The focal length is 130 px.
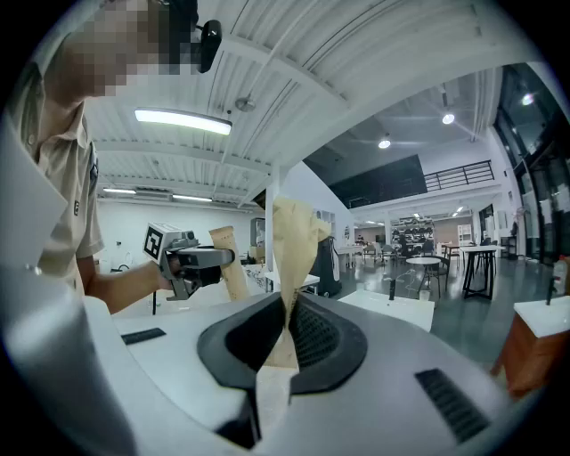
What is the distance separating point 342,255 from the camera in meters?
3.97

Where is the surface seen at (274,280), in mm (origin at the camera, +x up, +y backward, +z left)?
(-728, -1715, 159)

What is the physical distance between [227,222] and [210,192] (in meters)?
1.65

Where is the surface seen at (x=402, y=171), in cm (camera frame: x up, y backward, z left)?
(308.4, -593.4, -655.8)

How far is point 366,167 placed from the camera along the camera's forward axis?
6.45m

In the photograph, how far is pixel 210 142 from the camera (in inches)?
74.46

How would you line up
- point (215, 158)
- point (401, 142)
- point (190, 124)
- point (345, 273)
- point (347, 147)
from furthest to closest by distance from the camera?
point (347, 147) → point (401, 142) → point (345, 273) → point (215, 158) → point (190, 124)

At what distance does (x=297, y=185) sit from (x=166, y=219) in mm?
4687

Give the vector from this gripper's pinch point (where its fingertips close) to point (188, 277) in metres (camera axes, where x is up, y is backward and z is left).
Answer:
(-0.049, -0.113, 0.186)

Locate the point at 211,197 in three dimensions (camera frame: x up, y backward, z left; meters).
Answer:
(0.888, -3.837, 2.350)

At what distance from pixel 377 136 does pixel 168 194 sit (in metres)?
9.31

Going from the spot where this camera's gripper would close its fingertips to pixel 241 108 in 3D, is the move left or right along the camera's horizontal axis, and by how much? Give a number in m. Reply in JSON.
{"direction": "left", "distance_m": 0.425}

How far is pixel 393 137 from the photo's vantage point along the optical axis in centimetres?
481.6

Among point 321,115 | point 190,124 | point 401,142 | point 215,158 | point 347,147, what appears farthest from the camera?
point 347,147

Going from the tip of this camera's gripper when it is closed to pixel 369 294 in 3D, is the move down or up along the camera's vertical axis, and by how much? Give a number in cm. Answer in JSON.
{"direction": "down", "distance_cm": 58.7}

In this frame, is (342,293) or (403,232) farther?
(403,232)

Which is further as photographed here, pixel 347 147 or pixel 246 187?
pixel 347 147

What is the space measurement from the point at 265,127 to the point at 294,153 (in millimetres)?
595

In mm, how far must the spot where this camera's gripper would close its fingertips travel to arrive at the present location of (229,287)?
170

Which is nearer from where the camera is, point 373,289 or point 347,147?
point 373,289

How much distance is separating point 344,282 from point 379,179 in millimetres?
7631

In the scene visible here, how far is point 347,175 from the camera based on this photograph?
7.42 m

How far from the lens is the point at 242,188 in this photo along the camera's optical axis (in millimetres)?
3970

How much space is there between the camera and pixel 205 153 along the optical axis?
2.05 m

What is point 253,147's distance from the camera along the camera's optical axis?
216.1cm

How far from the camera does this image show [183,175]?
2838mm

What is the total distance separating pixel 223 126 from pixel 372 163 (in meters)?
7.56
